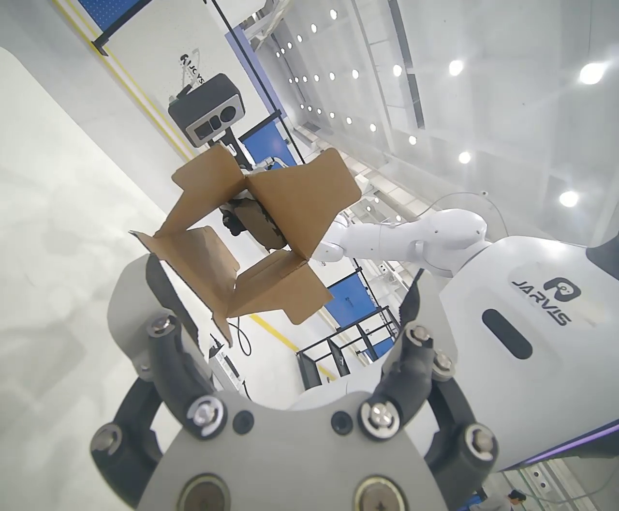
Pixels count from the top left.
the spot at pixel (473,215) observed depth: 45.4 centimeters.
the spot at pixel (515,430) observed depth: 24.2 centimeters.
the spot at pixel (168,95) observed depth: 232.2 centimeters.
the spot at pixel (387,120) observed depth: 472.3 centimeters.
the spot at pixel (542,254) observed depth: 29.0 centimeters.
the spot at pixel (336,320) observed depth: 432.9 centimeters.
